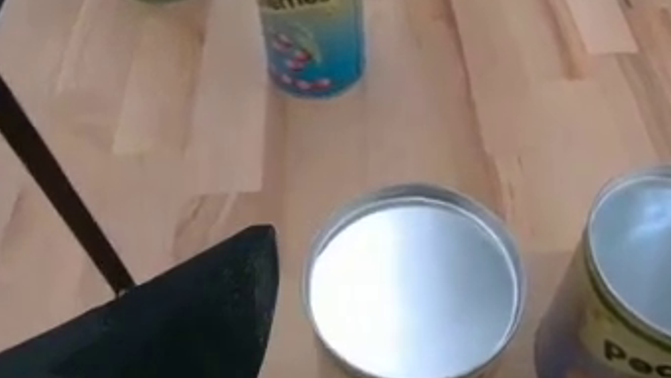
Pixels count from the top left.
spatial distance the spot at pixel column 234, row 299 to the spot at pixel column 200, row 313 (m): 0.010
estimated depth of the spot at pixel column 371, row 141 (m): 0.410
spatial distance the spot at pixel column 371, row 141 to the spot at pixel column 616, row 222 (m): 0.221
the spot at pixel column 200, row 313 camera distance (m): 0.082
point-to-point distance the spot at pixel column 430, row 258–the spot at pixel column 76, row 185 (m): 0.270
